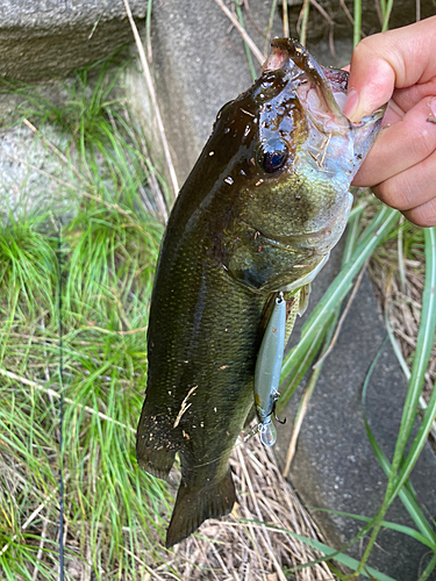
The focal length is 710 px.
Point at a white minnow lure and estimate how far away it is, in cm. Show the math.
Pixel: (270, 371)
Endpoints: (263, 443), (280, 293)
Span in pixels = √((280 − 263)² + (443 − 293)²) = 151 px
True span ≈ 7.4 cm
Depth = focal length × true span / span in pixels = 710 × 7.4 / 151 = 34.8 cm
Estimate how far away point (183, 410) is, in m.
0.383
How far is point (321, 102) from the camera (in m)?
0.323
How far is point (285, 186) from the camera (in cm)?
32.8
